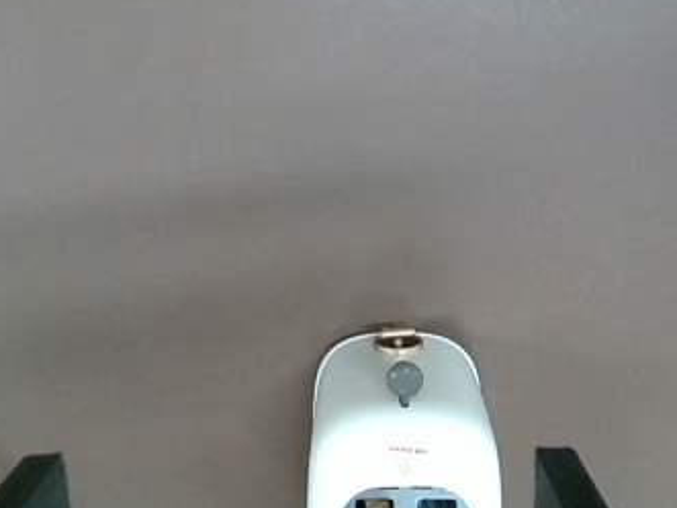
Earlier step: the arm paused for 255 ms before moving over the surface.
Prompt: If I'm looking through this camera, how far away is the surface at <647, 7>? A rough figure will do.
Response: about 0.60 m

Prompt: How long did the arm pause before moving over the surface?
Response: 255 ms

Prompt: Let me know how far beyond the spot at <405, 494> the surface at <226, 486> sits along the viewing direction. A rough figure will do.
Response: about 0.15 m

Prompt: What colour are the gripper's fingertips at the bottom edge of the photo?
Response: They are a dark, blackish colour.

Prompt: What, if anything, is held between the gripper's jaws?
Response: The gripper isn't holding anything; its jaws are open and apart.

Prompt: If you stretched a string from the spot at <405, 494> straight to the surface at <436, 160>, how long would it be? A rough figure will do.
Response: about 0.25 m

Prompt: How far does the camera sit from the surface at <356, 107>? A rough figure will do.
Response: about 0.63 m

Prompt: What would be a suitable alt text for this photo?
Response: A white appliance with a rounded end lies on a plain grey-brown surface, between the open dark jaws of a gripper.

